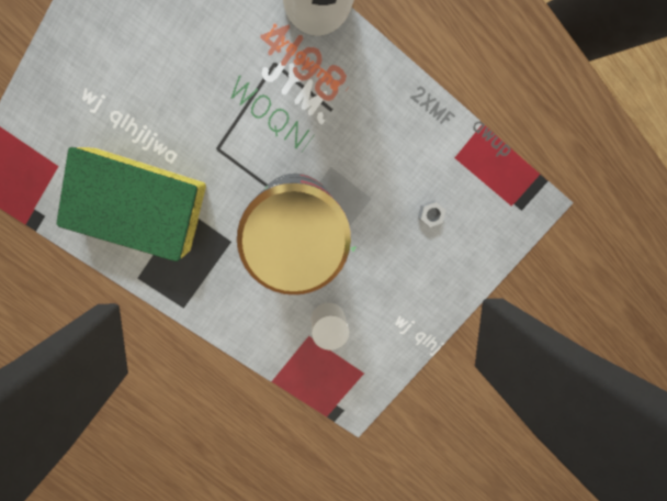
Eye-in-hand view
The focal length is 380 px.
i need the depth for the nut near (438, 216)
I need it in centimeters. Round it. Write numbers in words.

thirty-four centimetres

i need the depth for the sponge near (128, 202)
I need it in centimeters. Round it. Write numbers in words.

twenty-eight centimetres

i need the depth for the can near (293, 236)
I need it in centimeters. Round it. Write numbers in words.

twenty-one centimetres

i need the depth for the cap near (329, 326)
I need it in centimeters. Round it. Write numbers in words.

thirty-three centimetres

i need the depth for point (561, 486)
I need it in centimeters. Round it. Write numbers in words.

forty-four centimetres

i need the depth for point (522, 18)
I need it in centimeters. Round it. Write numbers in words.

thirty-one centimetres

